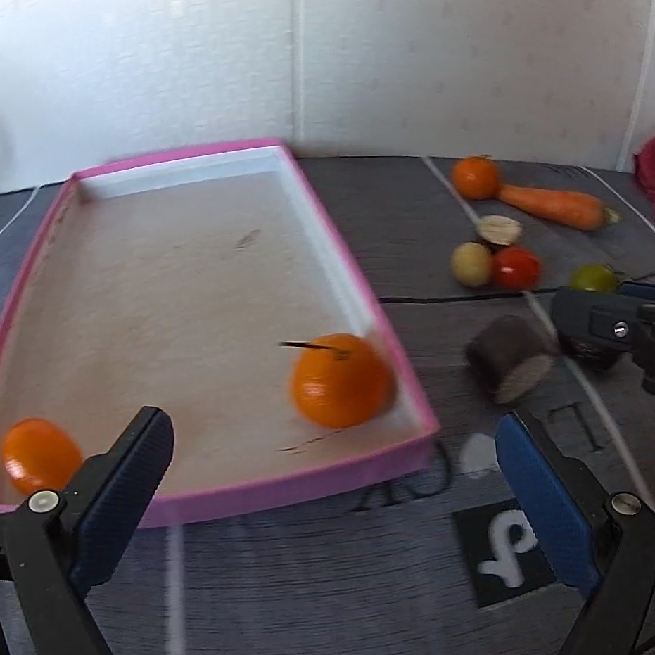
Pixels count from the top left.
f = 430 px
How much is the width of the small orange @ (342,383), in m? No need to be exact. 0.04m
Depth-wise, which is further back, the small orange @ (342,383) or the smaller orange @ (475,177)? the smaller orange
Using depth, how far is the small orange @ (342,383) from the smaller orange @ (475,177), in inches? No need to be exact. 9in
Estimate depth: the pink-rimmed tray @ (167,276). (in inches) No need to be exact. 10in
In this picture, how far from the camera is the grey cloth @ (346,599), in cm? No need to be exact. 12cm
